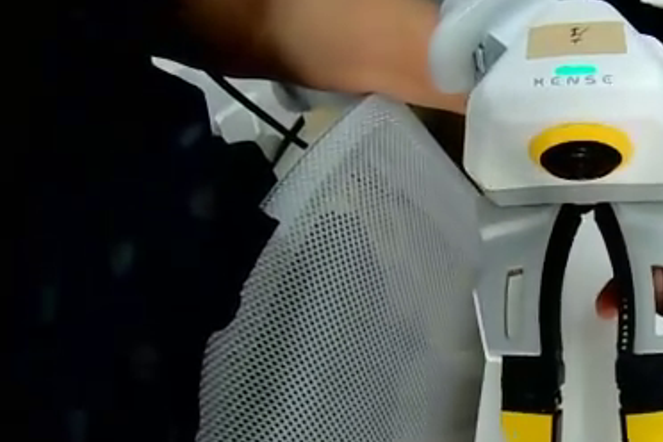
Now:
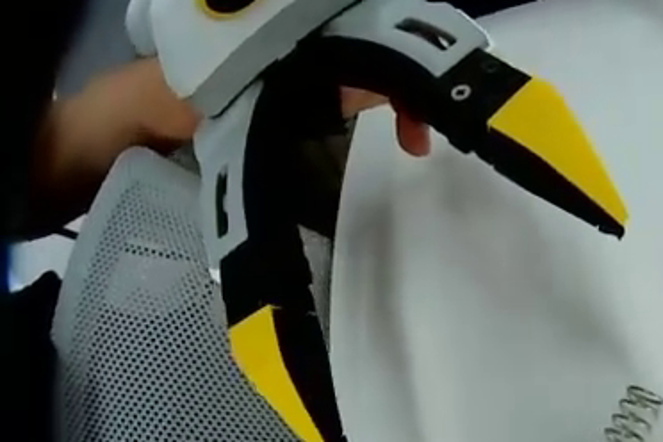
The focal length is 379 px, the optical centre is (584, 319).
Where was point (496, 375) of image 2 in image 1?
[607, 375]
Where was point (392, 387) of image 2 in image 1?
hidden
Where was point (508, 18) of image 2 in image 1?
out of view
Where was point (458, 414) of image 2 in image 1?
[577, 388]
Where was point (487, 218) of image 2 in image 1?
hidden
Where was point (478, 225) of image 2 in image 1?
hidden
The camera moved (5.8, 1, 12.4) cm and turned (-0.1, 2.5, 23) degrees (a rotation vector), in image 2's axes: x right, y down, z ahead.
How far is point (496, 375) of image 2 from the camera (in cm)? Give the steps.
Same point in image 1: (607, 375)
Lens distortion: small
Without the rotation = (607, 375) rotated by (0.1, -2.5, -23) degrees = (611, 364)
Shift in x = 611 − 496 = 115 px
Pixels from centre = 611 − 584 = 27 px
Depth = (focal length × move right − pixels from centre × move ahead) ÷ shift = (379 × 5.8 − 27 × 12.4) ÷ 115 = (2198.2 − 334.8) ÷ 115 = 1863.4 ÷ 115 = 16.2 cm
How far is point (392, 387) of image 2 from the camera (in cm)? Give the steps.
Same point in image 1: hidden, so can't triangulate
Estimated depth ≈ 16.3 cm
